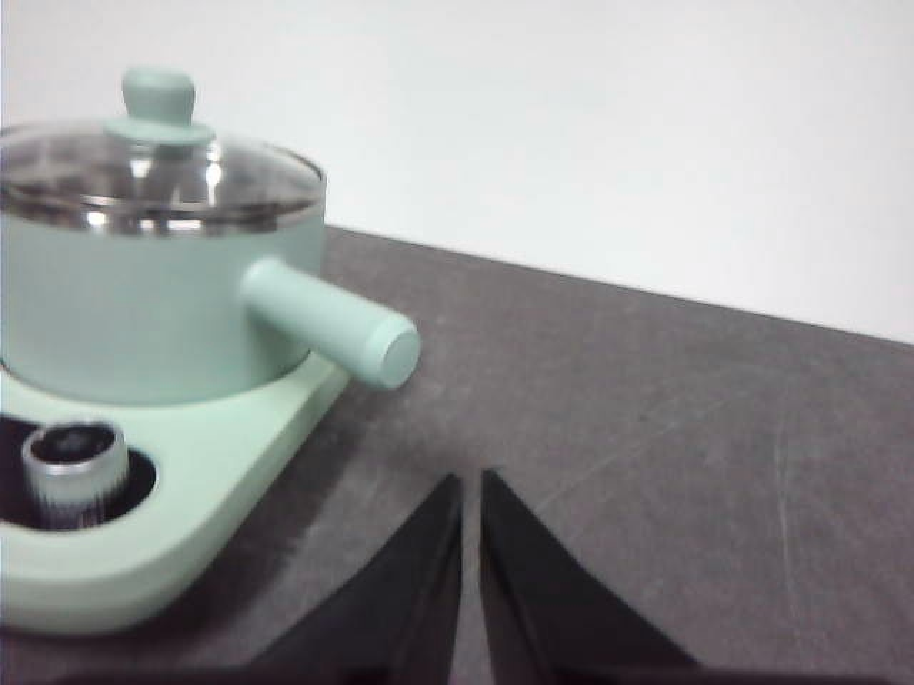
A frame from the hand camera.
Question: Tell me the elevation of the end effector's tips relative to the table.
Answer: 5.9 inches

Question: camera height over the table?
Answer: 9.0 inches

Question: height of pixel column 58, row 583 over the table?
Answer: 2.0 inches

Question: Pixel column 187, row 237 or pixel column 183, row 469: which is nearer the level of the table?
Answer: Pixel column 183, row 469

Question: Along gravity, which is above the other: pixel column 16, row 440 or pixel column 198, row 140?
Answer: Pixel column 198, row 140

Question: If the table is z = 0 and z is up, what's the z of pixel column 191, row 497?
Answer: 2.1 inches

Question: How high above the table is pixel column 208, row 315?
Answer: 3.9 inches

